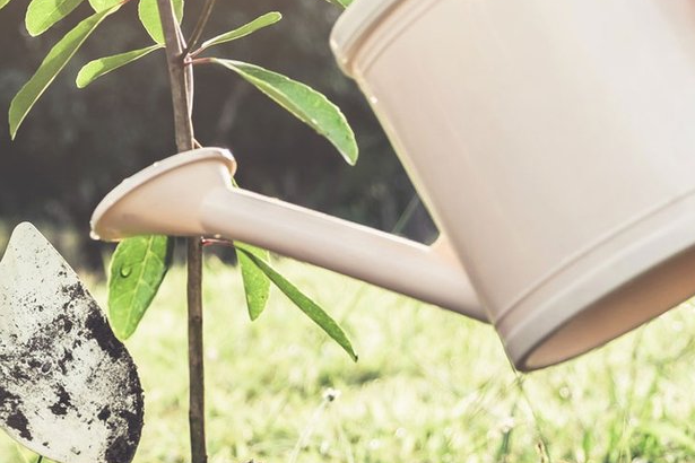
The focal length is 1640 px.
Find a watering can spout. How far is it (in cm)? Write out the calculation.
Pixel: (278, 228)
Edge pixels: (115, 189), (487, 315)
Apparent span = sqrt((487 - 115)^2 + (315 - 189)^2) = 393 px
Real span: about 18.8 cm
Distance = focal length * real span / apparent span = 1640 * 18.8 / 393 = 78.5 cm
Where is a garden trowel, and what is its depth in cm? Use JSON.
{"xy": [14, 324], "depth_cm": 99.8}
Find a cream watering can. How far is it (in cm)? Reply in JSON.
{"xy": [544, 123], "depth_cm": 71.0}
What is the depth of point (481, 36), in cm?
71.5
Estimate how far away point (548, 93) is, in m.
0.710
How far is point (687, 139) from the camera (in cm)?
70.2
